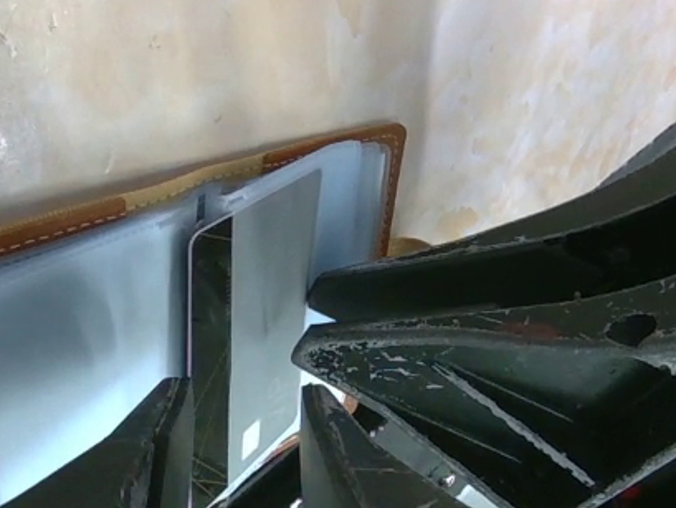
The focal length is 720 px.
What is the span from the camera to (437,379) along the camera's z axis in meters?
0.18

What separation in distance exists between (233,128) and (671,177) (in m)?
0.10

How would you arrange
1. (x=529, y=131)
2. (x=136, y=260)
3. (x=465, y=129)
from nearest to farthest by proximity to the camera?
(x=136, y=260) → (x=465, y=129) → (x=529, y=131)

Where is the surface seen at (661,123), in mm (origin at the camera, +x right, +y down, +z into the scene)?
(173, -70, 419)

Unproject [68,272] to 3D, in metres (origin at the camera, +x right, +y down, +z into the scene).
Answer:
(-0.053, 0.003, 0.135)

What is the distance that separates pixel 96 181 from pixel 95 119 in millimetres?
12

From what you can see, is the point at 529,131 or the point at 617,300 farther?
the point at 529,131

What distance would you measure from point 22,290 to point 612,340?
0.389ft

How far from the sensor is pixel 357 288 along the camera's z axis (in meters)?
0.20

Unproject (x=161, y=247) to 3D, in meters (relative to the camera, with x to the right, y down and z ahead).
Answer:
(-0.039, -0.001, 0.153)

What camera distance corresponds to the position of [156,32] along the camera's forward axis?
5.47 inches

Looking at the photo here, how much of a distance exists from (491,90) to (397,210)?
2.15 inches

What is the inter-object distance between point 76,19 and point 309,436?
8.5 centimetres

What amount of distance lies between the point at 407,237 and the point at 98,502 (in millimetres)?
181

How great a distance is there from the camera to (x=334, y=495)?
0.303 feet

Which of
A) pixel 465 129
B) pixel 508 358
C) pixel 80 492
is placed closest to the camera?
pixel 80 492

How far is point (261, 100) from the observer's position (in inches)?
6.68

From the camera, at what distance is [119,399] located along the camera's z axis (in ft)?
0.52

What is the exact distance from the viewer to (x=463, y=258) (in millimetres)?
192

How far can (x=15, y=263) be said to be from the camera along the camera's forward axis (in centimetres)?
12.6

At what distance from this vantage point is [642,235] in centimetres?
18.3

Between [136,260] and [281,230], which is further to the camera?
[281,230]

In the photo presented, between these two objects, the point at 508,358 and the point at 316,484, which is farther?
the point at 508,358
